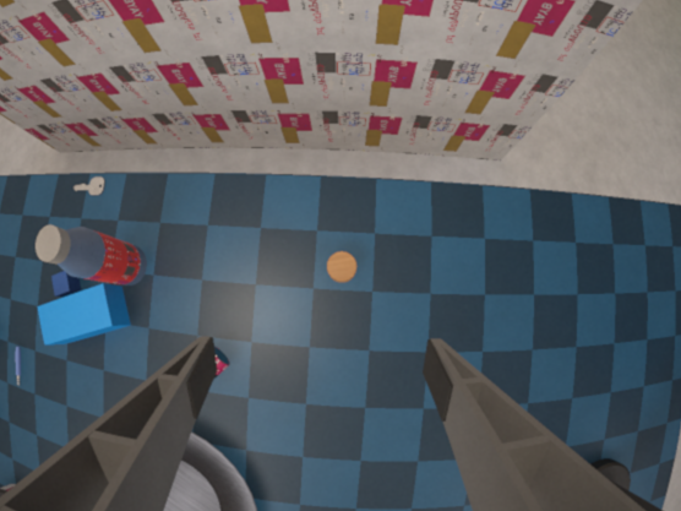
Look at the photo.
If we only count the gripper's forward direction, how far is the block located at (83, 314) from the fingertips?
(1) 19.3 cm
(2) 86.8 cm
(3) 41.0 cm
(1) 19.3 cm
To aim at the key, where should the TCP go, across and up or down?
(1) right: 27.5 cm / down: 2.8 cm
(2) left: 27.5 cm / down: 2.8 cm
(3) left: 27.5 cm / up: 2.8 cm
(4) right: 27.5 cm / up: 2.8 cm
(3) left: 27.5 cm / up: 2.8 cm
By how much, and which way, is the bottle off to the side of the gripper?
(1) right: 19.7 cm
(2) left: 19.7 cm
(2) left: 19.7 cm
